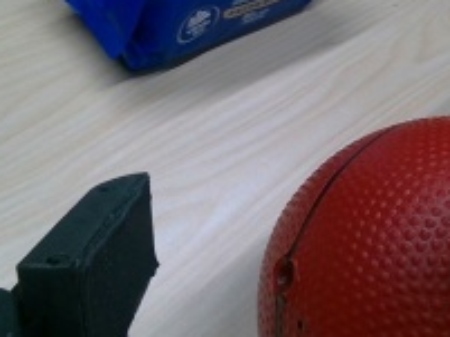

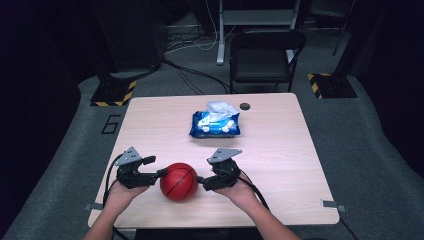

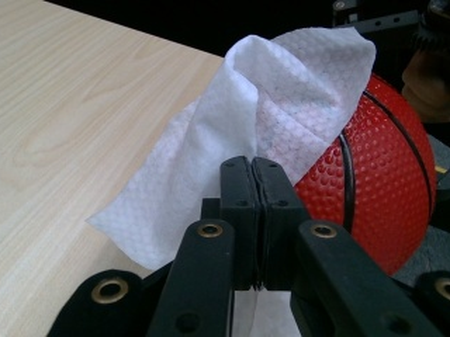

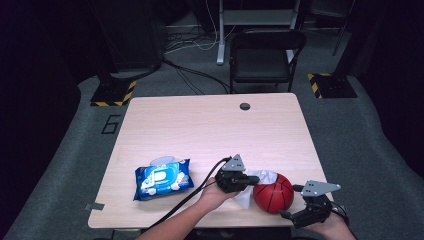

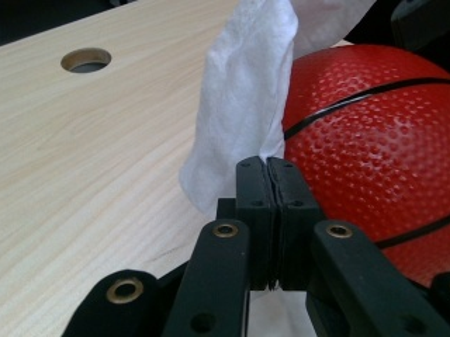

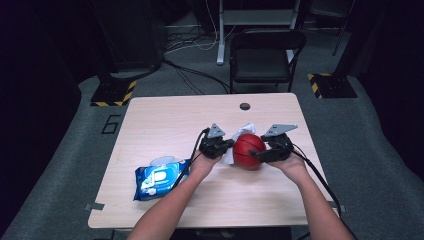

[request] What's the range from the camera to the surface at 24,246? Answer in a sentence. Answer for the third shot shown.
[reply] The surface at 24,246 sits about 17.9 cm away.
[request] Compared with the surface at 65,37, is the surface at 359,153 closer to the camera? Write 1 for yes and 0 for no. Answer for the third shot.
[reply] 1
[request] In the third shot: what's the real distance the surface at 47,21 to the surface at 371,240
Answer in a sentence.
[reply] It comes to 39.7 cm.
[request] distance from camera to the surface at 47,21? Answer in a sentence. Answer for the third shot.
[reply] The depth is 34.5 cm.
